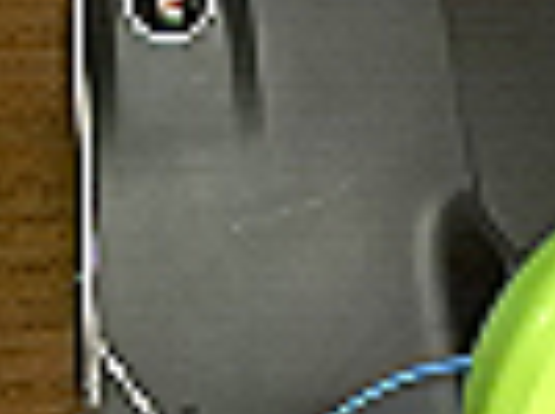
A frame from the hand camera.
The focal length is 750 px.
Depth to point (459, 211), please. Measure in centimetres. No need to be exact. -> 45 centimetres from the camera.
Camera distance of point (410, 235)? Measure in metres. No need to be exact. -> Estimated at 0.45 metres.
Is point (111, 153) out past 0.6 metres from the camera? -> Nope
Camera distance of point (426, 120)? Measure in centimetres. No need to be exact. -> 46 centimetres or so.
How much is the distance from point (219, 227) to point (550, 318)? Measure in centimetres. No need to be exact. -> Just about 32 centimetres.
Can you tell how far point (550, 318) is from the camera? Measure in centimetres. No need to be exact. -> 13 centimetres, roughly.
